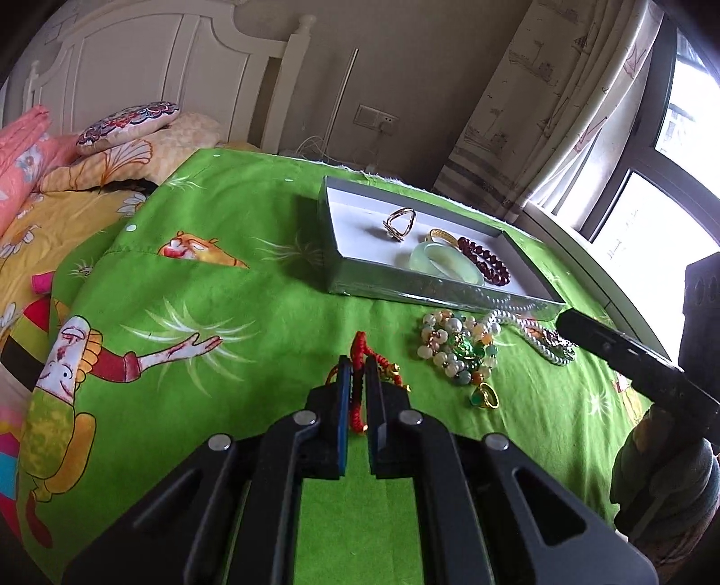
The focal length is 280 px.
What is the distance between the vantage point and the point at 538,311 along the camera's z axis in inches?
10.46

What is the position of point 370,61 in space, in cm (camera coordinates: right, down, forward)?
(4.2, -87.7, 76.1)

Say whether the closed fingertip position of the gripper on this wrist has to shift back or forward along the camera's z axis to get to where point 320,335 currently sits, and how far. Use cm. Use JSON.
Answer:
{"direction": "forward", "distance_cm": 4.0}

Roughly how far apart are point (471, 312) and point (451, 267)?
5.8cm

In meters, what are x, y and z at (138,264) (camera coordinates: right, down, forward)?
(-0.159, -0.023, 0.153)

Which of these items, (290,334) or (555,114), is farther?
(555,114)

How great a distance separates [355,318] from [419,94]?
3.608 feet

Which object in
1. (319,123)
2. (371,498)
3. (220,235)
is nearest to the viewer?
(371,498)

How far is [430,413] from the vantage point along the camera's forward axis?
0.153 meters

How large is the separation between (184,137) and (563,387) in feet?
3.229

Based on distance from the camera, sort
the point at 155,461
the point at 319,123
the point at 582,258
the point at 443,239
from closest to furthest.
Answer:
the point at 155,461, the point at 443,239, the point at 582,258, the point at 319,123

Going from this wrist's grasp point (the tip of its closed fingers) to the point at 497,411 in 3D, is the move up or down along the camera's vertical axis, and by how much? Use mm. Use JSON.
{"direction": "down", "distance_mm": 47}

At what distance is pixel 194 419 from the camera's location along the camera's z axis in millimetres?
106

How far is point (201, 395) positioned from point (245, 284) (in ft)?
0.280

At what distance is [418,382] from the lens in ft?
0.550

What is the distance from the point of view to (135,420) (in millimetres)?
90

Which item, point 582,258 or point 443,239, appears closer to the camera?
point 443,239

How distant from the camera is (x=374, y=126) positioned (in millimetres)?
960

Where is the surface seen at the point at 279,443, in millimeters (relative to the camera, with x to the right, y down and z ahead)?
(-21, 39, 64)

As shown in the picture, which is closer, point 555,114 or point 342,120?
point 555,114

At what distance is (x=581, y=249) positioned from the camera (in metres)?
0.521

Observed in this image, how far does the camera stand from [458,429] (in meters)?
0.149

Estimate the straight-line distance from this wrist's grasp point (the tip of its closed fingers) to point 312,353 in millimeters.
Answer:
39

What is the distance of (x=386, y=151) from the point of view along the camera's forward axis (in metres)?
1.044

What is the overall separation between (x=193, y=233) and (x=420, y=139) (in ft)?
3.618

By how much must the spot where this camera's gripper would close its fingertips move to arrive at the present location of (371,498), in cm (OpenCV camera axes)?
(0.6, 6.1, -2.4)

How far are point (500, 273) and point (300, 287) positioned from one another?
0.260 meters
